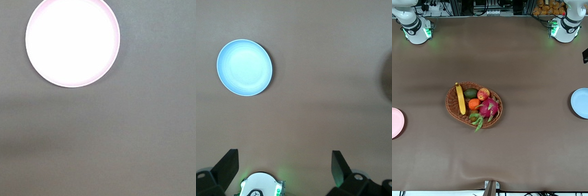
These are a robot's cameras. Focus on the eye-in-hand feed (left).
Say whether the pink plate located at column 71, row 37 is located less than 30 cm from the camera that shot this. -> No.
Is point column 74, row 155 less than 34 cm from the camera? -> No.
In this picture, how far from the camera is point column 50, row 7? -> Its depth is about 55.8 cm.
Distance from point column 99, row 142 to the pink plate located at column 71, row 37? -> Somewhere around 24.6 cm.
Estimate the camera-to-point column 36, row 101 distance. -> 59.7 cm, roughly.
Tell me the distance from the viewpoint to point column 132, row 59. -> 60.4 cm from the camera.
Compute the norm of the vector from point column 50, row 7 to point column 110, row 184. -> I get 42.8 cm.
